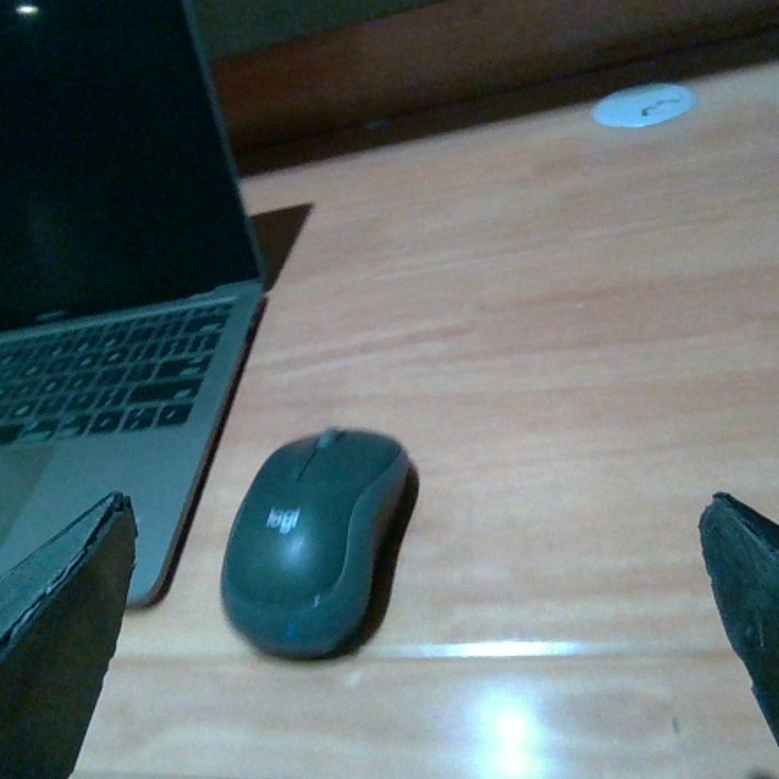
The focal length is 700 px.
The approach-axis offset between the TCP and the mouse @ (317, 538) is 0.091 metres.
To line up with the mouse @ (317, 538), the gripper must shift left.
